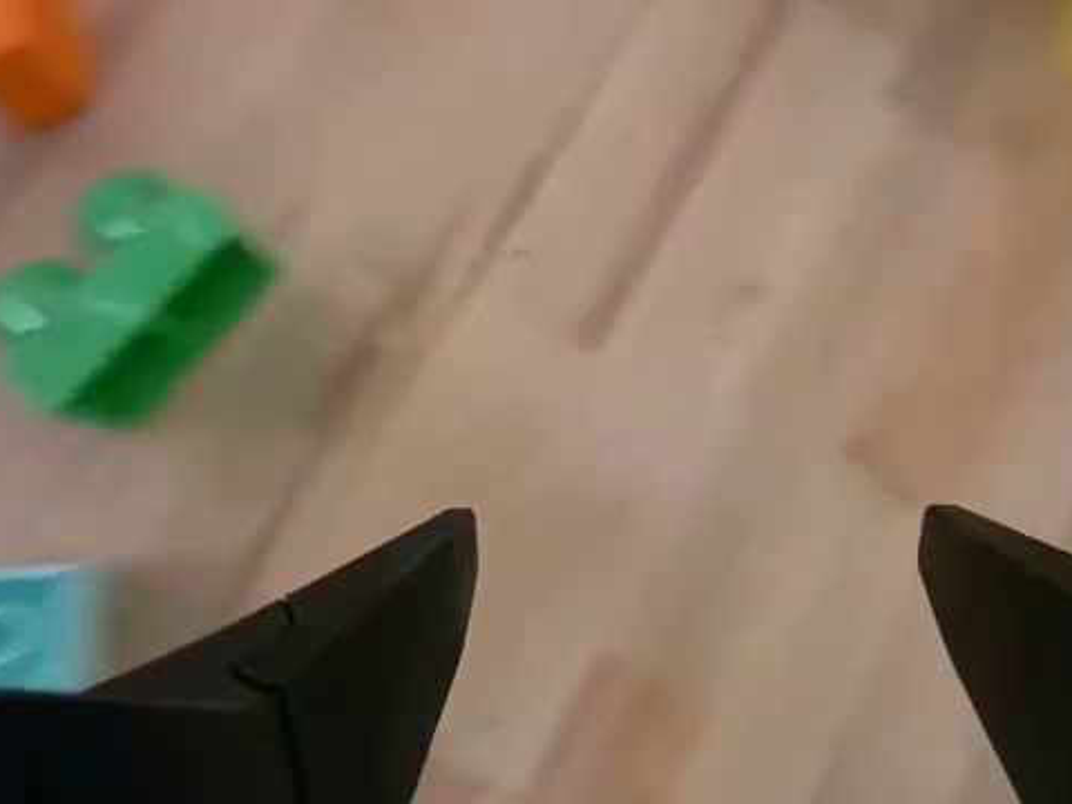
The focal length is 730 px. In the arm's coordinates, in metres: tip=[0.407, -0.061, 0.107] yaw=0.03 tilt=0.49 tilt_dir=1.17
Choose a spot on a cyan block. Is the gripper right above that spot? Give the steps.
Cyan block: at (14, 621)
Where the gripper would land: (590, 504)
Error right in the image ~ -0.144 m
Error up in the image ~ -0.026 m
Image right, in the arm's axes = (cos(yaw), sin(yaw)) = (cos(0.03), sin(0.03)) = (1.000, 0.030)
Image up, in the arm's axes = (-sin(yaw), cos(yaw)) = (-0.030, 1.000)
Move = error right * image right + error up * image up = -0.144 * (1.000, 0.030) + (-0.026) * (-0.030, 1.000) = (-0.143, -0.030) m
New position = tip + move = (0.407, -0.061) + (-0.143, -0.030) = (0.264, -0.091) m
Length of the move = sqrt((-0.143)**2 + (-0.030)**2) = 0.146 m
Lined up (within 0.02 m)? 0.146 >= 0.02, so no
